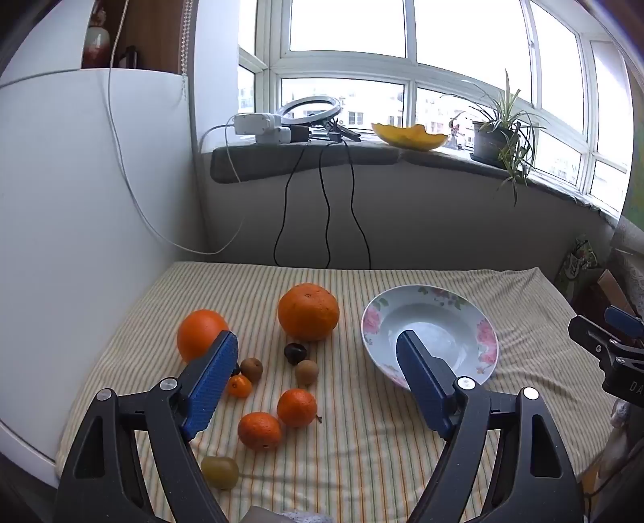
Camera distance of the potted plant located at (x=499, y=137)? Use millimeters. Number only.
409

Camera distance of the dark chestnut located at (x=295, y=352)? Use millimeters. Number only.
262

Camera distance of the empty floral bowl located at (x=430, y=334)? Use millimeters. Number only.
293

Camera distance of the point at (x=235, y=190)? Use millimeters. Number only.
528

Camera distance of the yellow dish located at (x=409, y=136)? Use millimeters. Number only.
452

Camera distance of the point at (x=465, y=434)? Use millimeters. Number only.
47

